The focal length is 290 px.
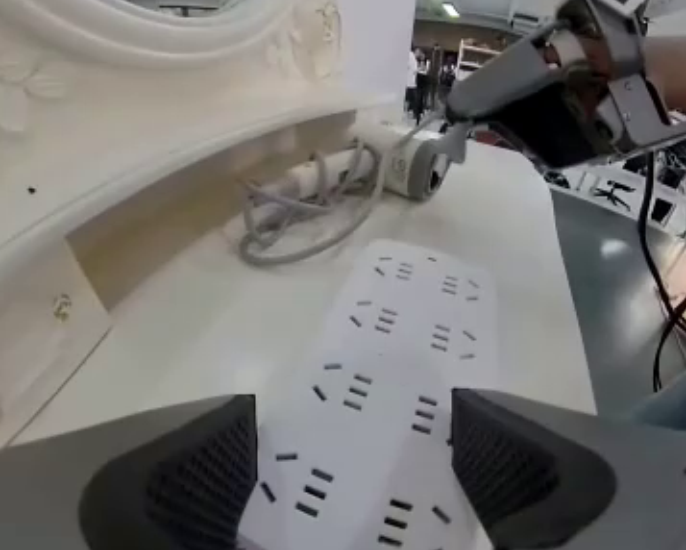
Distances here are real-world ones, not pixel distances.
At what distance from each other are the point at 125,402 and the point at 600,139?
0.352 m

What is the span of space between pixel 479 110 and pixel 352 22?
1.599ft

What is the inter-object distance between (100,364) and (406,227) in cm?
25.9

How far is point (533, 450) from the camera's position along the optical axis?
55 mm

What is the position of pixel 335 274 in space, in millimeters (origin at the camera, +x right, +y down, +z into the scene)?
(-6, -1, 213)

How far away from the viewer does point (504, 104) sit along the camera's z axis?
0.564 feet

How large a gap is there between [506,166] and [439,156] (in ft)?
0.848

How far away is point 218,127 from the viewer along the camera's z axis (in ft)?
0.644

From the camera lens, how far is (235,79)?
0.959 feet

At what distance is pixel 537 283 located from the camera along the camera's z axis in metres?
0.209

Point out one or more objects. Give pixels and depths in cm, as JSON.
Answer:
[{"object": "power strip", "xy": [392, 350], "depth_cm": 11.9}]

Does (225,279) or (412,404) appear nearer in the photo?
(412,404)

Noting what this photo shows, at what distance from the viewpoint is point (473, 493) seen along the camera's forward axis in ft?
0.246

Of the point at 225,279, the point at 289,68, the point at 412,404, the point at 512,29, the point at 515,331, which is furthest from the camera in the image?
the point at 512,29

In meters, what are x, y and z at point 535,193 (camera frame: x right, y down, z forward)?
(0.285, -0.117, 0.367)

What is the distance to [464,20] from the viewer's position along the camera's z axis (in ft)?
11.373

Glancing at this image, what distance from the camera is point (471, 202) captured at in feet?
1.056

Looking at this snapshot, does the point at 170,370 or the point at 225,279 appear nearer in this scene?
the point at 170,370
